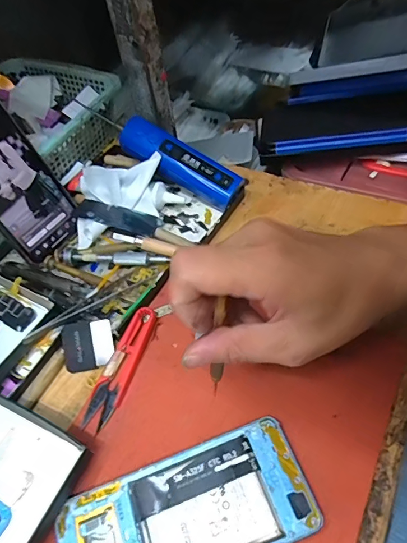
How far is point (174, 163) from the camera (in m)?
0.401
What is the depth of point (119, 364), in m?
0.319
